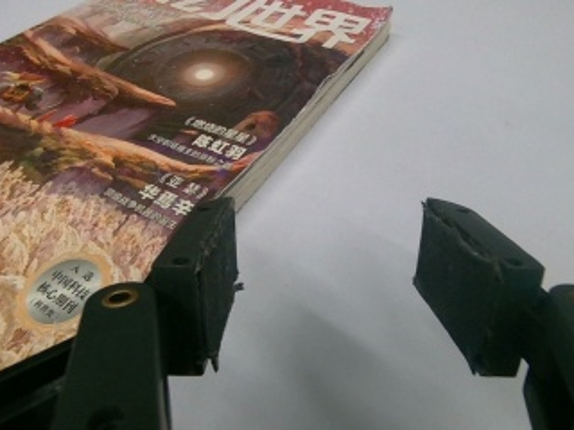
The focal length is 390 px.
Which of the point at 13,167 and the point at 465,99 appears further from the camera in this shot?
the point at 465,99

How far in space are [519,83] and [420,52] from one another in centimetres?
5.7

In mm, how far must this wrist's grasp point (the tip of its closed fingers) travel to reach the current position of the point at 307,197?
49

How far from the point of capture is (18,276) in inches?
5.00

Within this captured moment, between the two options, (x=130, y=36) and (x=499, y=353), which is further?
(x=130, y=36)

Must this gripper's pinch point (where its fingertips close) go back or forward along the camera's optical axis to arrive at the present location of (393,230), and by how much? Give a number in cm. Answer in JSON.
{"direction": "forward", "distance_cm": 3.7}

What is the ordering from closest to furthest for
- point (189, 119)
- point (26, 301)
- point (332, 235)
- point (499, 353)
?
point (499, 353) < point (26, 301) < point (332, 235) < point (189, 119)

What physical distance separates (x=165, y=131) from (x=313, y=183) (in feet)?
0.219

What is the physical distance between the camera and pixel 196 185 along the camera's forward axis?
0.146 meters

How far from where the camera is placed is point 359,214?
0.154m

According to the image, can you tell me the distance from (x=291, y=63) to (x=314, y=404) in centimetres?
15.4

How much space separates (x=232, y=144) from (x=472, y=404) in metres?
0.123

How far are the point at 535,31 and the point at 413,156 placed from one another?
15.6 cm

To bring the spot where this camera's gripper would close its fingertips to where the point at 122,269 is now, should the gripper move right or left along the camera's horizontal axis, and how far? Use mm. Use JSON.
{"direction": "left", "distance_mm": 64}

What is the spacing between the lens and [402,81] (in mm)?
208

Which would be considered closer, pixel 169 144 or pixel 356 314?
pixel 356 314

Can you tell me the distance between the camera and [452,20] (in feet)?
0.827

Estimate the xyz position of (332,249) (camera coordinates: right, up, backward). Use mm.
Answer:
(17, -13, -144)

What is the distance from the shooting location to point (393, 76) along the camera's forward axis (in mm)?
211

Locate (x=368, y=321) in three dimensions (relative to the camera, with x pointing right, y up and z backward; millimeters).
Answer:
(27, -35, -127)

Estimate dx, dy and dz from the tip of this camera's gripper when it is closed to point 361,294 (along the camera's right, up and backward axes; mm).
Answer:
(14, -21, -21)

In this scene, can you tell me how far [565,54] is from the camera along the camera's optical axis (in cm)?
22.9

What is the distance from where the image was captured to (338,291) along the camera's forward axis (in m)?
0.134

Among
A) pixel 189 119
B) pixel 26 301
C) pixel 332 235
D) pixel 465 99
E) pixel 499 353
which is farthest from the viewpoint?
pixel 465 99

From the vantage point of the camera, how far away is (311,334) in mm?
125

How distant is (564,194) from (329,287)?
4.39 inches

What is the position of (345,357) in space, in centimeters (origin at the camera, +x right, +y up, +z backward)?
(1.8, -4.4, -12.0)
